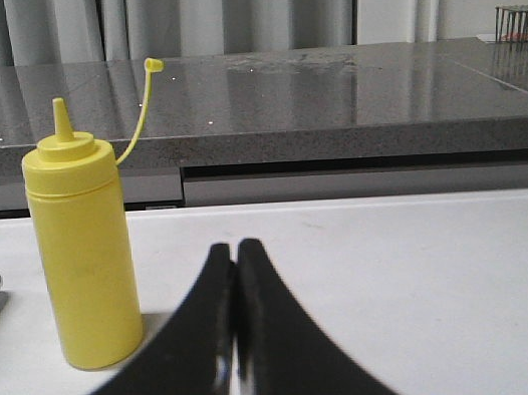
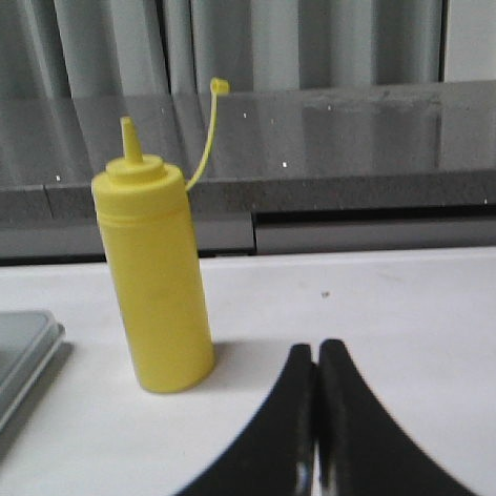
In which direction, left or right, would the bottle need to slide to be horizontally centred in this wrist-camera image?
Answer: right
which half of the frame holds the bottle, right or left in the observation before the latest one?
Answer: left
